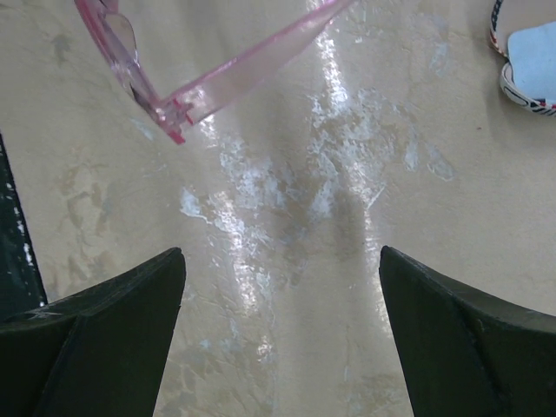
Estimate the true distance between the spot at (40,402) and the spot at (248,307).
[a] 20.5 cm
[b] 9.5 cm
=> [a]
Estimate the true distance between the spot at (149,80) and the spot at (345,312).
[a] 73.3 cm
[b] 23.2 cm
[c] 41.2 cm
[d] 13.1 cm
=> [b]
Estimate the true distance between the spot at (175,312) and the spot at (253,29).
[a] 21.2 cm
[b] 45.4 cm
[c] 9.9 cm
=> [a]
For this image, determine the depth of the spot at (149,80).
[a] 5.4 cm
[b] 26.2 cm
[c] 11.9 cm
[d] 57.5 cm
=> [b]
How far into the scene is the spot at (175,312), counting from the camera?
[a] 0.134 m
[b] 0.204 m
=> [a]
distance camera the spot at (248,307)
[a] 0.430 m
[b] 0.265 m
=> [b]
